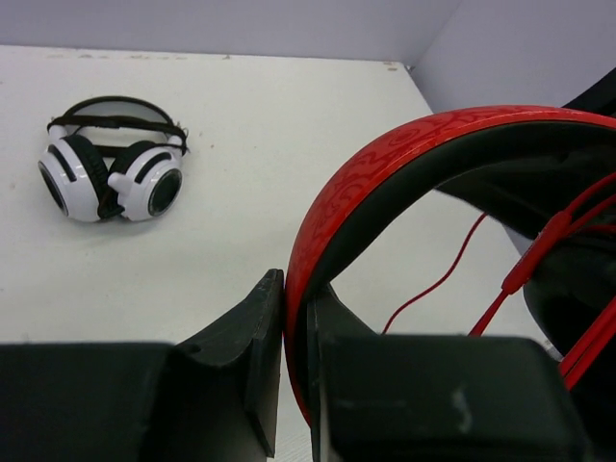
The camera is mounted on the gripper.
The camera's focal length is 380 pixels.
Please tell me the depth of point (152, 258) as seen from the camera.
47.3 centimeters.
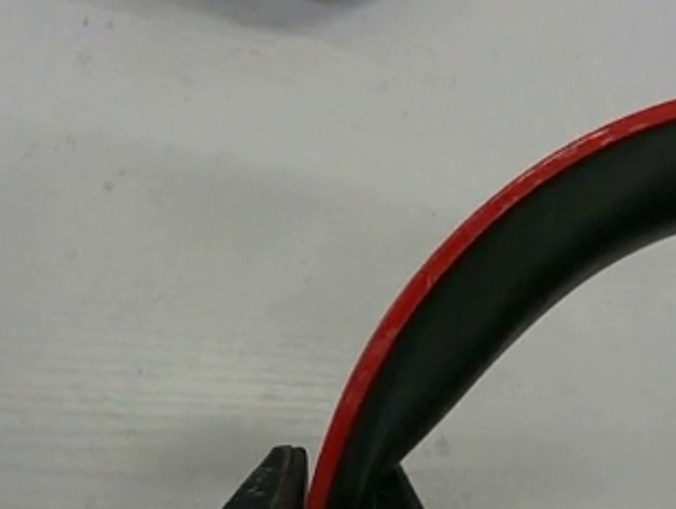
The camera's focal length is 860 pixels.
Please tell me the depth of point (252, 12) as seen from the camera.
32.9 centimeters.
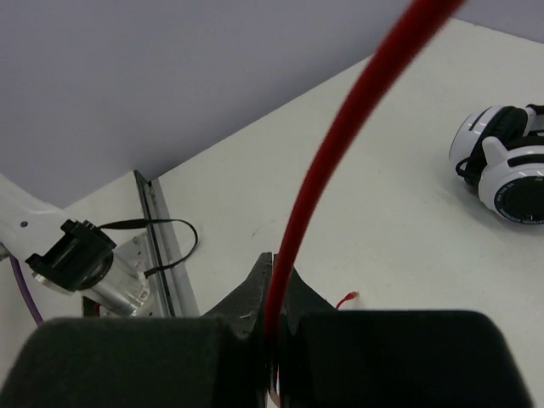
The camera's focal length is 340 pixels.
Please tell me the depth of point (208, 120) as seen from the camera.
69.3 centimeters.
